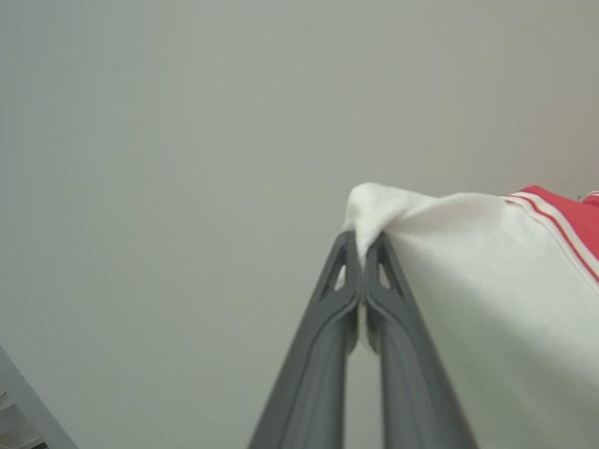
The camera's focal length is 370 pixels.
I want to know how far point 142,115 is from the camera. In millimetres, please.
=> approximately 298 millimetres
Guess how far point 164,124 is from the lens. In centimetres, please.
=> approximately 30.2 centimetres
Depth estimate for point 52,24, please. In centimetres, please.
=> approximately 29.1 centimetres
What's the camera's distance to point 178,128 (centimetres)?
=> approximately 30.8 centimetres
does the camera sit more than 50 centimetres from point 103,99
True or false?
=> false
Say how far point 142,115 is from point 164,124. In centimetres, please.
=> approximately 1.6 centimetres
